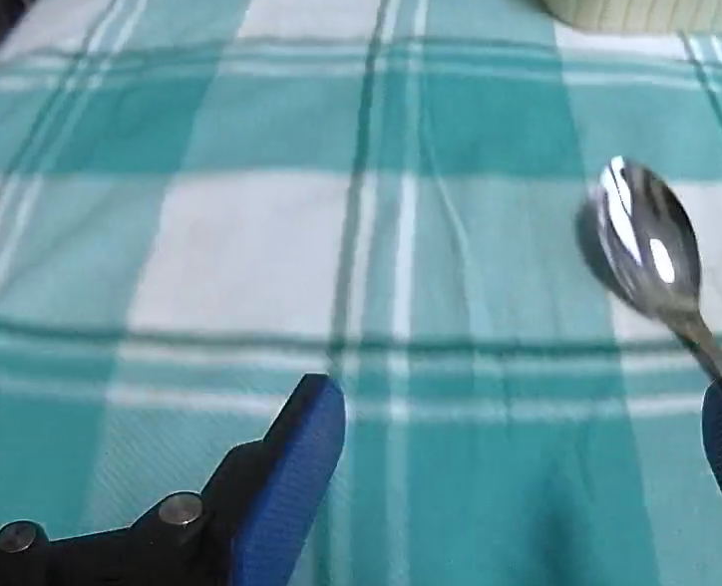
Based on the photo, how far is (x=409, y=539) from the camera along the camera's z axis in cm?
16.9

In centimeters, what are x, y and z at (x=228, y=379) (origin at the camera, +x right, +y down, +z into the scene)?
(-4.5, 2.9, 20.2)

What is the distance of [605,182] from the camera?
0.685ft

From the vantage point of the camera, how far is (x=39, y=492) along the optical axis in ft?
0.598

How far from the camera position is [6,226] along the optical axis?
247 millimetres

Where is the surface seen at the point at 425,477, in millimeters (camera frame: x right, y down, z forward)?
(17, 55, 179)

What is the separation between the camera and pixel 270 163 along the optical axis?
0.255m

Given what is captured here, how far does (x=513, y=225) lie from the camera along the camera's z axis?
0.228 metres

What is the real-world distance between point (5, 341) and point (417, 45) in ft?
0.780

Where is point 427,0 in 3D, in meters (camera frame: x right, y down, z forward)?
(0.032, -0.164, 0.319)

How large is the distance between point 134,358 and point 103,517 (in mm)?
57

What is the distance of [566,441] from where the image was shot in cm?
18.0

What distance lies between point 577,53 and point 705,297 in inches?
6.10

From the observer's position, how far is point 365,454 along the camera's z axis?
0.185m

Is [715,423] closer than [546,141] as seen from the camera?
Yes

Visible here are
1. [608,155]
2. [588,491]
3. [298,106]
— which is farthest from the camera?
[298,106]

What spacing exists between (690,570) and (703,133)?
7.87 inches

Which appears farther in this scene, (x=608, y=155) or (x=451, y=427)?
(x=608, y=155)

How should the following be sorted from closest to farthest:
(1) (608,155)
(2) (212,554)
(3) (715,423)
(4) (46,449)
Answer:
(2) (212,554) < (3) (715,423) < (4) (46,449) < (1) (608,155)

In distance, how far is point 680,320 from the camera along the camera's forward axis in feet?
0.641

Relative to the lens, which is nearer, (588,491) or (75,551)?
(75,551)

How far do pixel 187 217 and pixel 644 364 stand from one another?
0.181 meters

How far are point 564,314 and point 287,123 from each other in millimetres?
147
